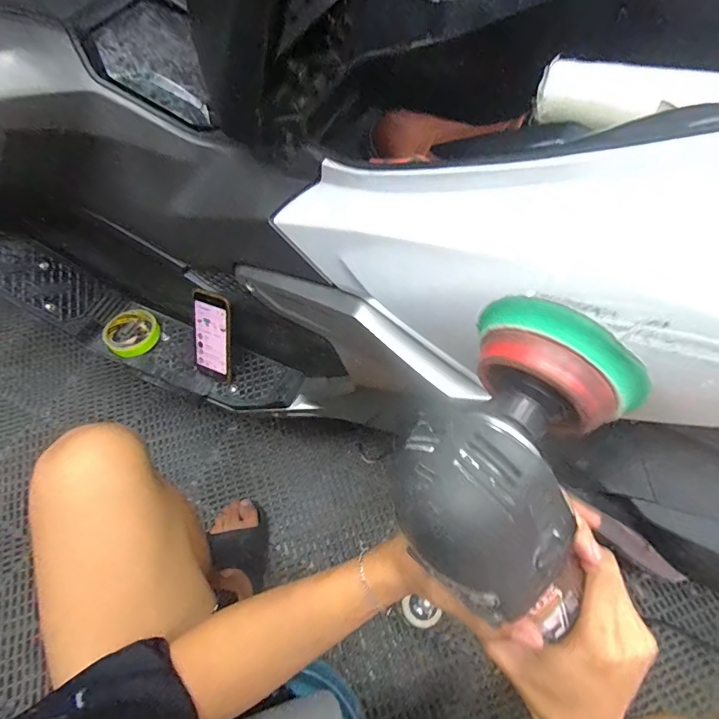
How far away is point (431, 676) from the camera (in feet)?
2.332

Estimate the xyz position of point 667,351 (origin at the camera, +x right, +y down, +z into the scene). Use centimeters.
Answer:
(16.6, -0.4, 23.3)

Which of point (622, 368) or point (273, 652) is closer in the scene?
point (622, 368)

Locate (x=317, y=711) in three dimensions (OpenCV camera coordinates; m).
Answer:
(-0.042, 0.350, 0.430)

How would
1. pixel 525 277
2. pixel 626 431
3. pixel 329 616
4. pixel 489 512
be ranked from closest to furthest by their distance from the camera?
pixel 489 512, pixel 525 277, pixel 329 616, pixel 626 431

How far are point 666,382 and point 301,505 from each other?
0.719 metres

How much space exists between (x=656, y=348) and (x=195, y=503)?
0.822m

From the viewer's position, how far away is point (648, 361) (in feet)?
0.794

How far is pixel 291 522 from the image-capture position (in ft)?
2.717

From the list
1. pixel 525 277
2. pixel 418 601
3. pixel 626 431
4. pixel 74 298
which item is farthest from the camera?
pixel 74 298

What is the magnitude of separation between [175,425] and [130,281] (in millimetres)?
329

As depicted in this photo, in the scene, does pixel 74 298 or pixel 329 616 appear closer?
pixel 329 616

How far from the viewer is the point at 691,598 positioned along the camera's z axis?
30.10 inches

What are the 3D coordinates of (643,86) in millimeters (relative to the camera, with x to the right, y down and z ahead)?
(231, -222, 352)

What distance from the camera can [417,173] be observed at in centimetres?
32.4

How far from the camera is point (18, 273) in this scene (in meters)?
0.636

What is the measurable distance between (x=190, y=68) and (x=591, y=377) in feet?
1.778

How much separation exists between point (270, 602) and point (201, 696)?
0.087m

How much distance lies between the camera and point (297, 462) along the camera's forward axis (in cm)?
88.8

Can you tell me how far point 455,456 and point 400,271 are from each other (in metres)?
0.219

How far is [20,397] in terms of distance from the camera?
942mm

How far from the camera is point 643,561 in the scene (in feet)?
1.780

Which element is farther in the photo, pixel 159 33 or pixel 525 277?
pixel 159 33
